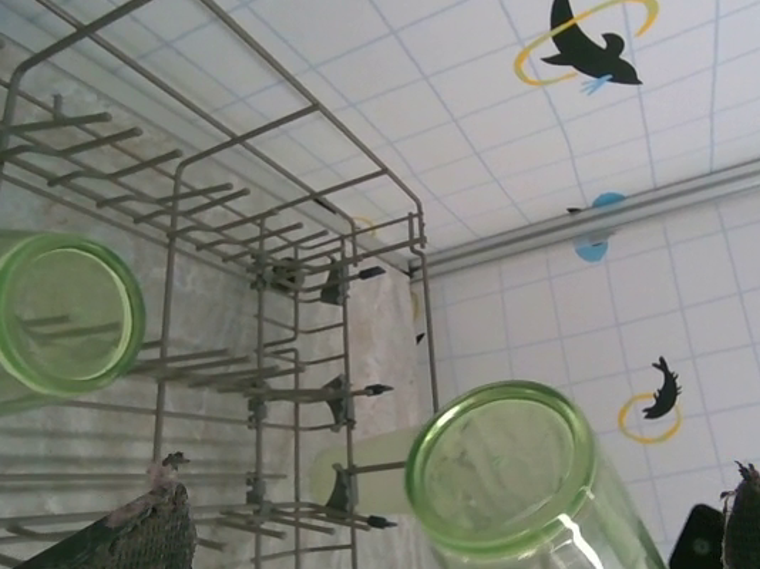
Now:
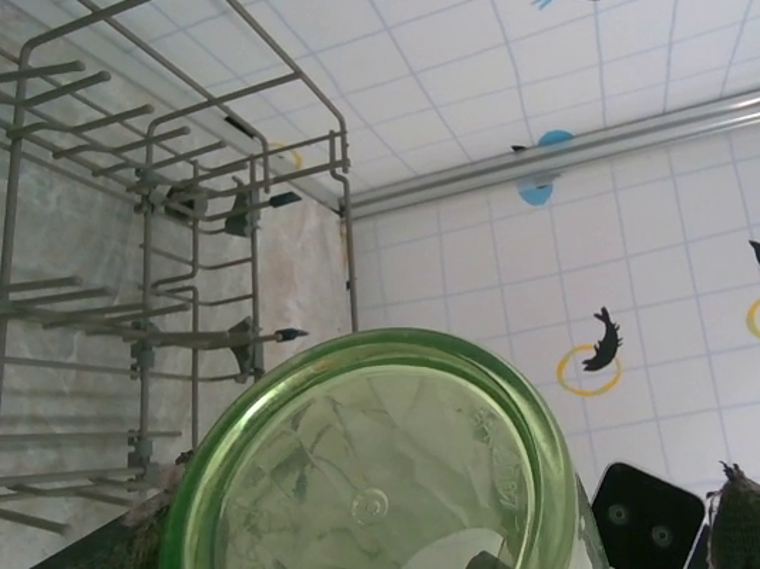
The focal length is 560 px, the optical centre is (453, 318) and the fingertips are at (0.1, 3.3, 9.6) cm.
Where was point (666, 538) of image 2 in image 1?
[706, 548]
